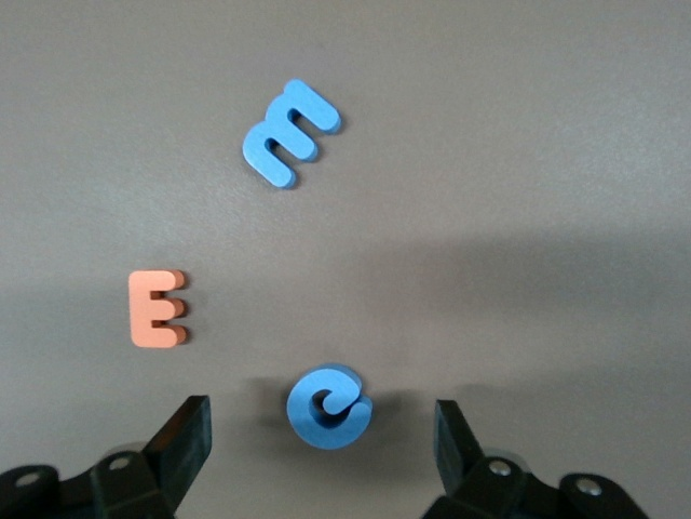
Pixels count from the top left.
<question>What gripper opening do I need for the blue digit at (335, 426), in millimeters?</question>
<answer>~33 mm</answer>
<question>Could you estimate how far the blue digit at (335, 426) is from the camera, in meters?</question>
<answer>~0.164 m</answer>
